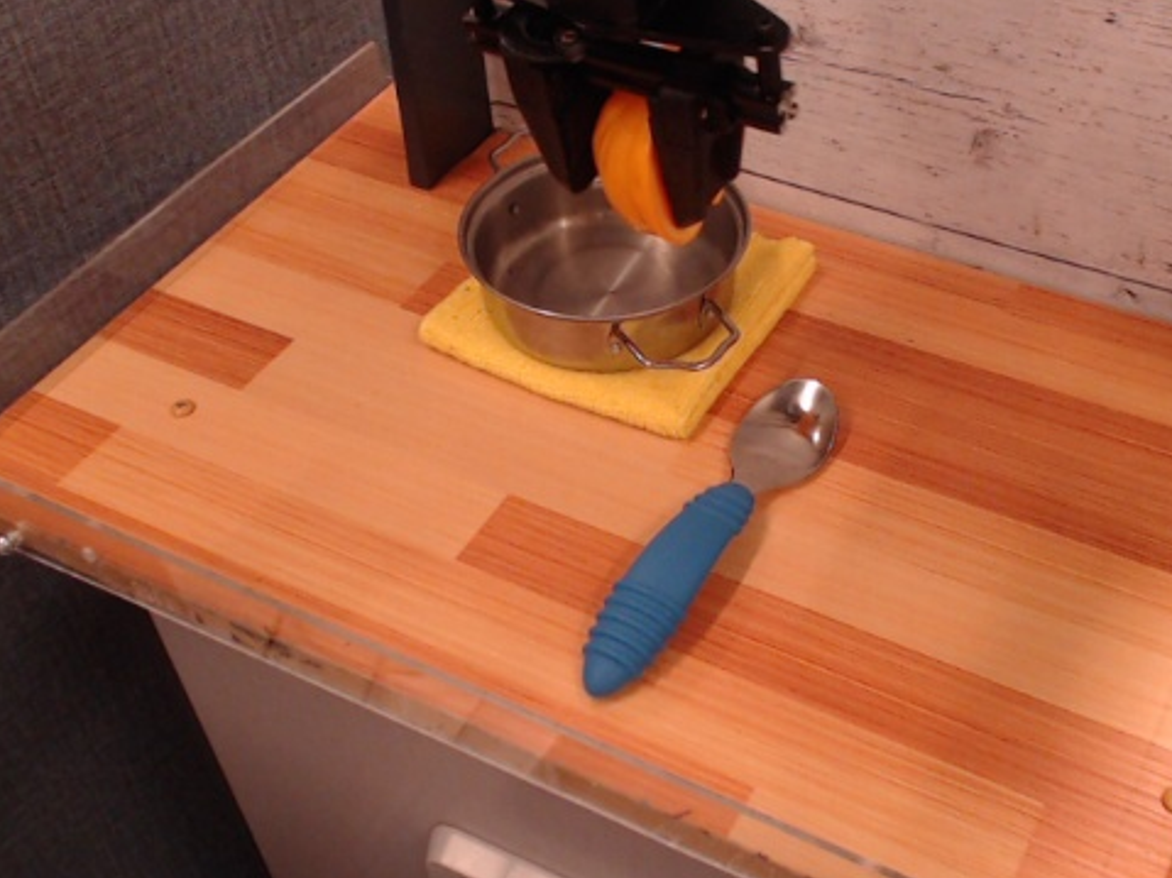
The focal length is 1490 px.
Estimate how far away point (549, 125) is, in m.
0.42
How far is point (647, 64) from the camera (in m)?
0.40
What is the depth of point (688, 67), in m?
0.39
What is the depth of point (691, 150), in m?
0.40
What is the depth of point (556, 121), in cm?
42.0
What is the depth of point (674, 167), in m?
0.41
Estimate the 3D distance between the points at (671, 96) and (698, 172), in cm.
2.5
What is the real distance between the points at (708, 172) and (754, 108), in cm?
2.6
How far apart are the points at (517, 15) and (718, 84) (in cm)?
6.2
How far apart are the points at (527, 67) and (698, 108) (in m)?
0.05
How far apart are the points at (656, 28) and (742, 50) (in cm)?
2.4
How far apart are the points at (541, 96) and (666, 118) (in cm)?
4.2
